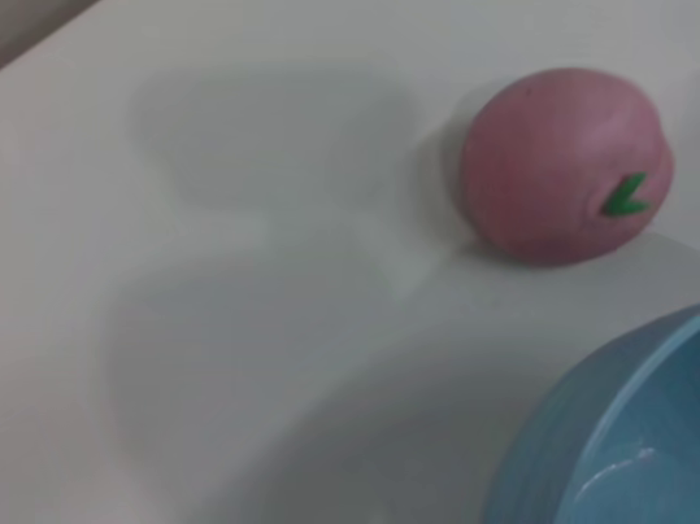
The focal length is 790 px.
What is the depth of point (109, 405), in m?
0.270
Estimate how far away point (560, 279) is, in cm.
27.1
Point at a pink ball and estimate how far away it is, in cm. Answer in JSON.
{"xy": [568, 160], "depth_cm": 23.4}
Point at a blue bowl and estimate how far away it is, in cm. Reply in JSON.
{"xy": [620, 471], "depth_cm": 23.8}
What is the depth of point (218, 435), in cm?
26.5
